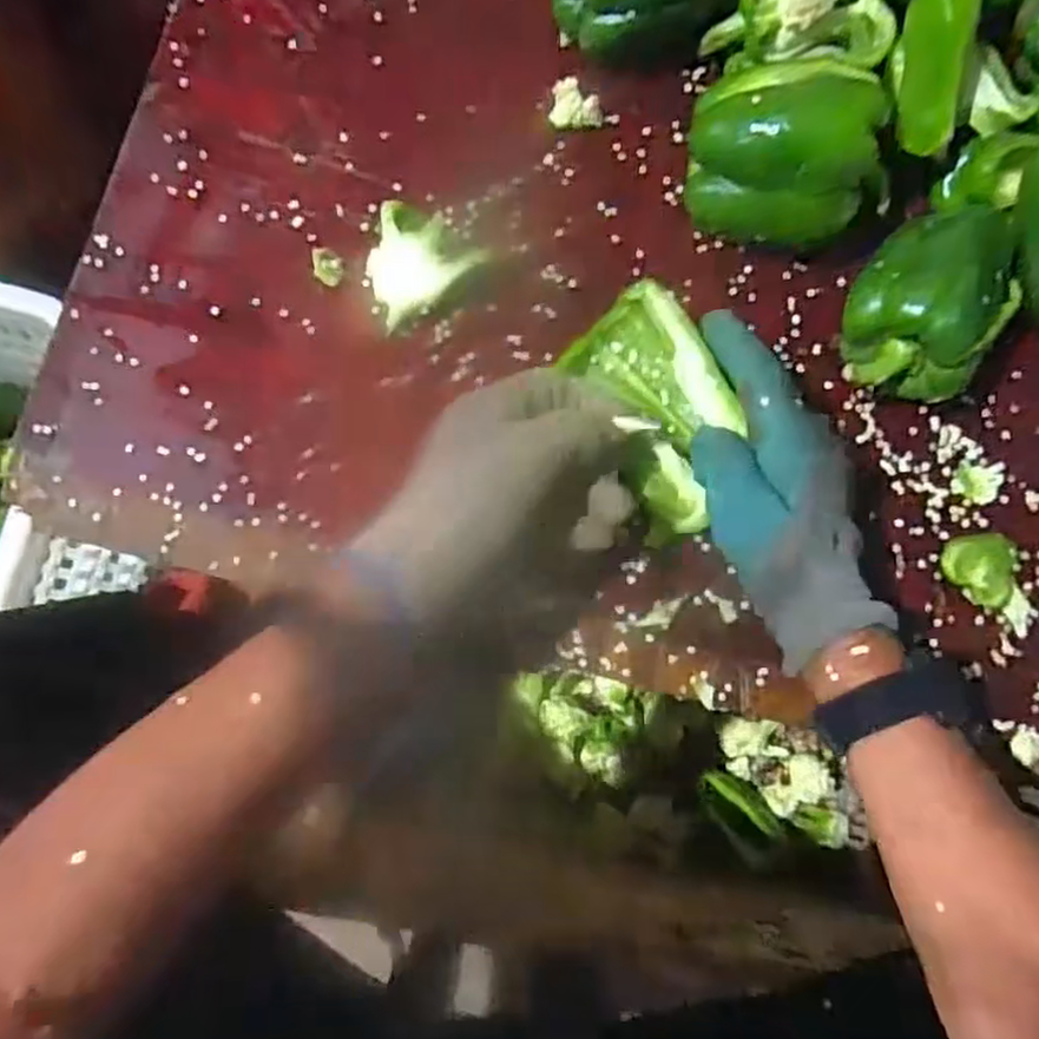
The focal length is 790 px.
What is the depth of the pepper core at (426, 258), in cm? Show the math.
Edges: (388, 332), (484, 249)
True size: about 7.1 cm
Apparent size = sqrt((484 - 388)^2 + (332 - 249)^2) = 127 px
Distance = focal length * true size / apparent size = 790 * 7.1 / 127 = 44.2 cm
